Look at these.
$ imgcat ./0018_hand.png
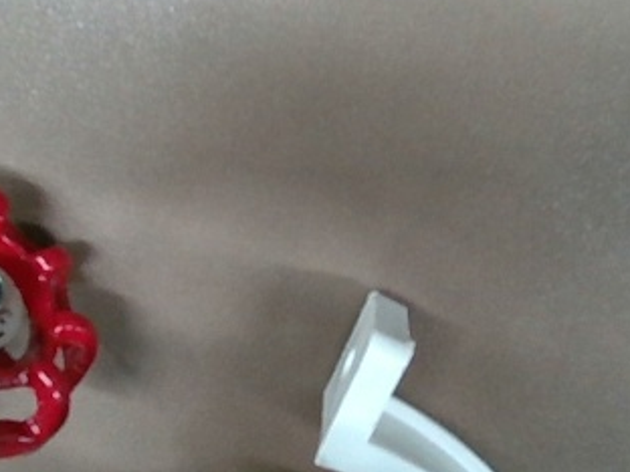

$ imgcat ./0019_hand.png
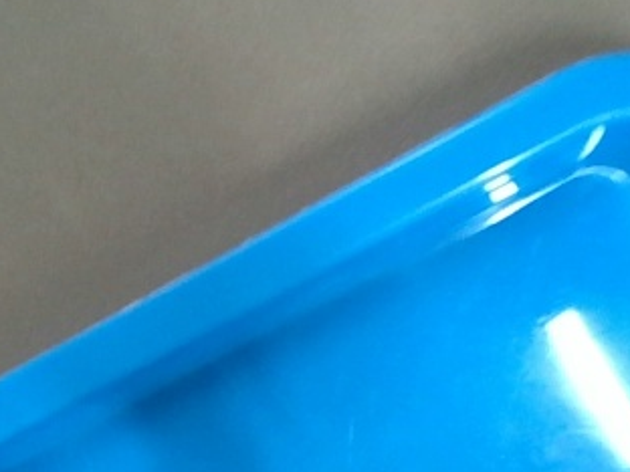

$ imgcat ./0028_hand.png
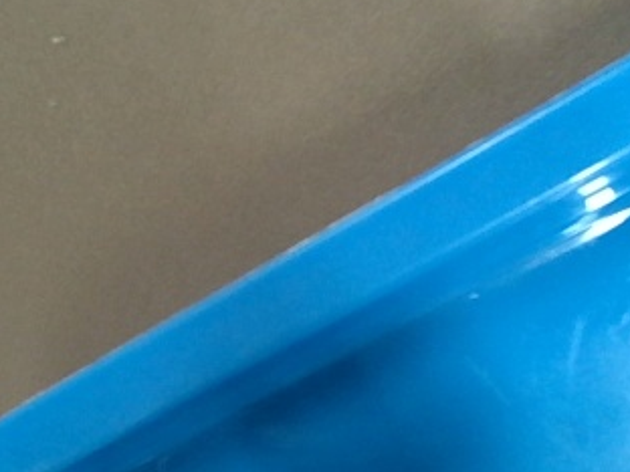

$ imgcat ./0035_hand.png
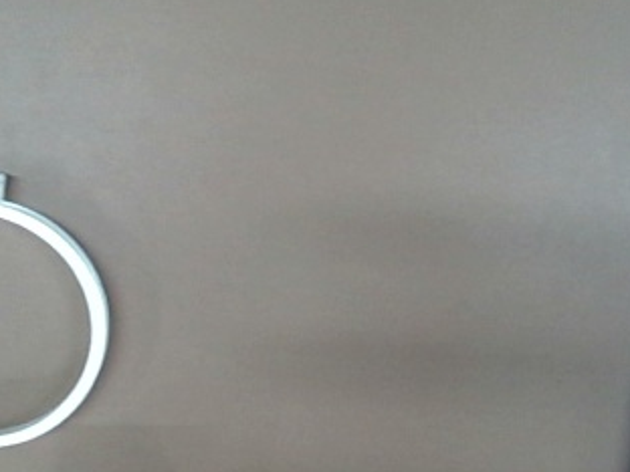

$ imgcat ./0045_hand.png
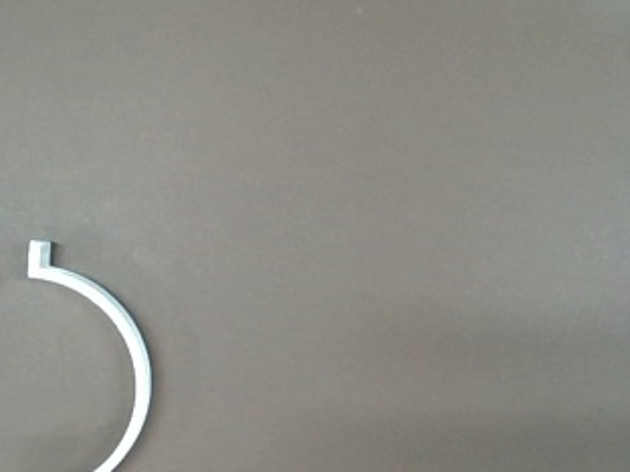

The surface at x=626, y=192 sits 575mm from the camera.
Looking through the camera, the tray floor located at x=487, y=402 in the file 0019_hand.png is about 205mm away.
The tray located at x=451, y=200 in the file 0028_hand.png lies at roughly 124mm from the camera.
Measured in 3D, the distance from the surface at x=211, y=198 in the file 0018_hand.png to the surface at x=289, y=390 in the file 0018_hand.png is 41mm.
